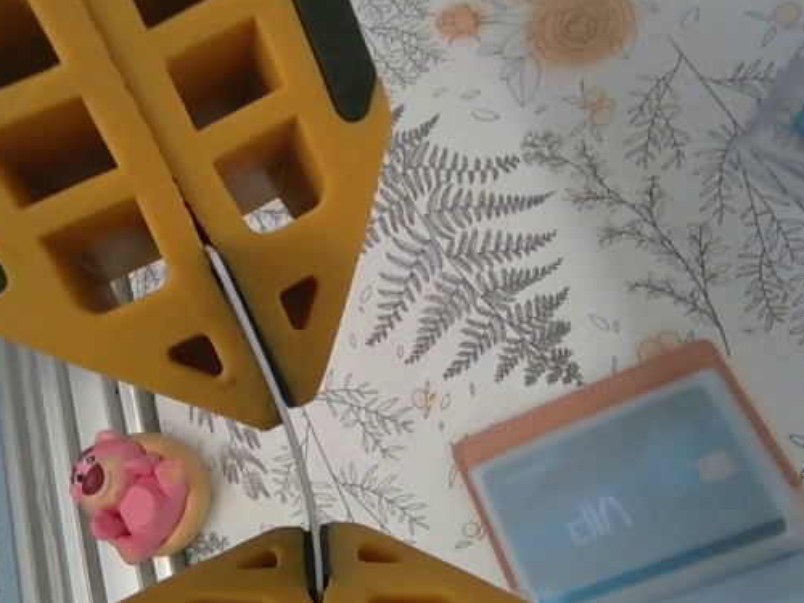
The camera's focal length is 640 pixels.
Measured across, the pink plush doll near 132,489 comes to 6cm.
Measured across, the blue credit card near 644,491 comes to 6cm.
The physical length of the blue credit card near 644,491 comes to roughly 10cm.
